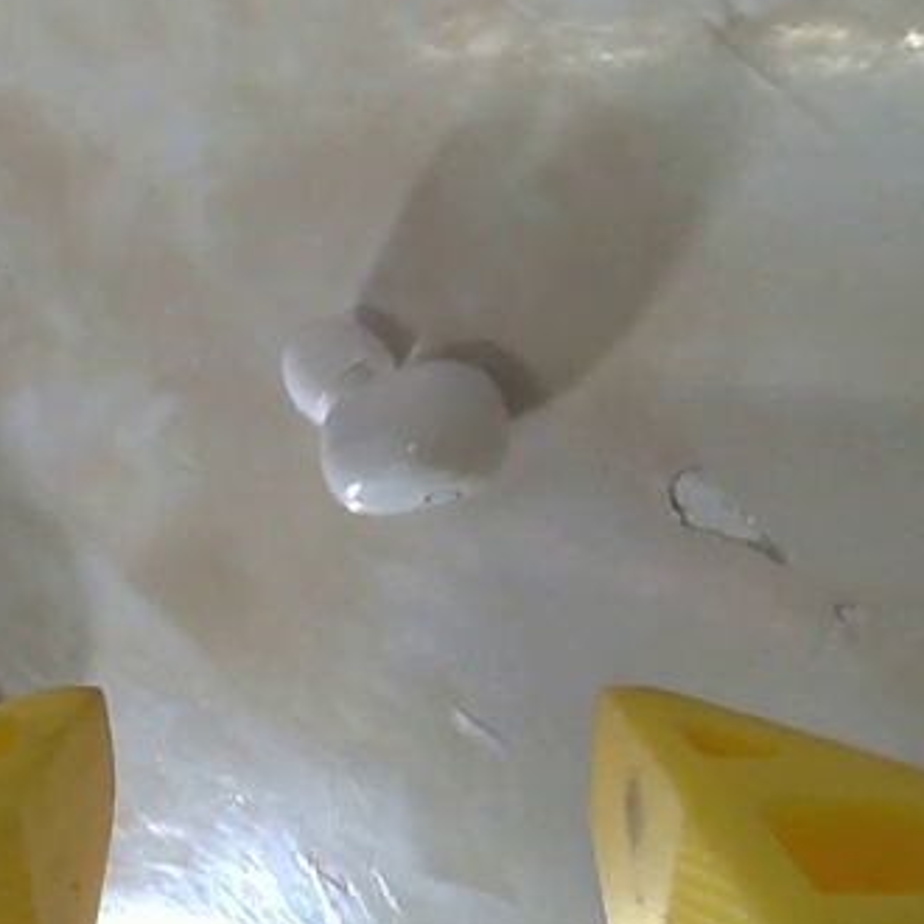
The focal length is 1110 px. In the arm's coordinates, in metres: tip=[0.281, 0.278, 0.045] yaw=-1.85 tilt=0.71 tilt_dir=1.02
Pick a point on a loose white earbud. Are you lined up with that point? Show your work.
Loose white earbud: at (401, 421)
Where the gripper would land, going straight down: (552, 584)
Error right in the image ≈ -0.012 m
Error up in the image ≈ 0.019 m
Image right, in the arm's axes = (cos(yaw), sin(yaw)) = (cos(-1.85), sin(-1.85)) = (-0.276, -0.961)
Image up, in the arm's axes = (-sin(yaw), cos(yaw)) = (0.961, -0.276)
Move = error right · image right + error up · image up = -0.012 · (-0.276, -0.961) + 0.019 · (0.961, -0.276) = (0.022, 0.006) m
Target = tip + move = (0.281, 0.278) + (0.022, 0.006) = (0.303, 0.284) m
Length of the move = √(0.022² + 0.006²) = 0.023 m
Lined up (within 0.02 m)? 0.023 ≥ 0.02, so no
